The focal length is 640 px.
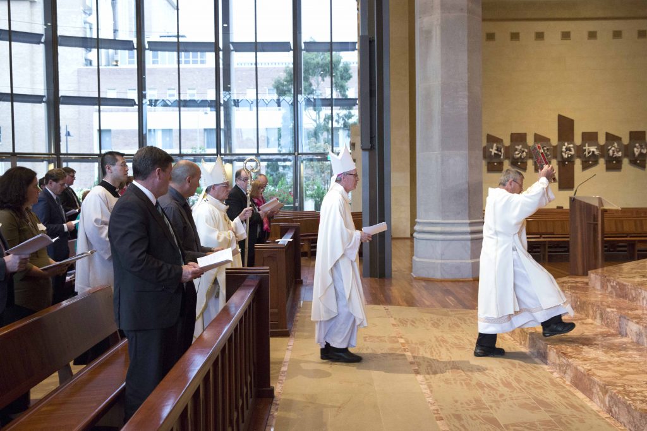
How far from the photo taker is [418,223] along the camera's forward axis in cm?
1028

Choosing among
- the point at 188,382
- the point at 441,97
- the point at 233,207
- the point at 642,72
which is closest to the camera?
the point at 188,382

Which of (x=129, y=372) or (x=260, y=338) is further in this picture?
(x=260, y=338)

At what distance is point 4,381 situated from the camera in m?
2.89

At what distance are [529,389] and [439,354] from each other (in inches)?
43.8

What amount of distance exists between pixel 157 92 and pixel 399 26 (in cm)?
719

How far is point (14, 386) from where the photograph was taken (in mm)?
2951

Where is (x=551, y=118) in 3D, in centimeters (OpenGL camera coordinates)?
(603, 257, -1698)

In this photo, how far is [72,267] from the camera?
288 inches

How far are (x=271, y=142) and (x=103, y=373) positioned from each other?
15.7 m

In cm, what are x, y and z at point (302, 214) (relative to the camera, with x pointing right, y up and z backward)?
(-49, 3, -1517)

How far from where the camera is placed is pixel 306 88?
19.1 metres

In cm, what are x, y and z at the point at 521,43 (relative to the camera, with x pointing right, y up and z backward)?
(525, 456, -1702)

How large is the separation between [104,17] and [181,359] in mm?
17995

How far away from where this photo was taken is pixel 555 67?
1703 centimetres

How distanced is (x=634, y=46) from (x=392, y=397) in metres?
15.6

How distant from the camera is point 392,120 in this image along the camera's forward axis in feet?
56.5

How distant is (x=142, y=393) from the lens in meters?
2.91

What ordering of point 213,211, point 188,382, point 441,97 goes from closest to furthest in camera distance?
point 188,382, point 213,211, point 441,97

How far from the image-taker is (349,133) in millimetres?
19156

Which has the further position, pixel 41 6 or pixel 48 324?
pixel 41 6

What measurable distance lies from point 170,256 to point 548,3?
1628cm

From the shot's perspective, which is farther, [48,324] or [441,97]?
[441,97]
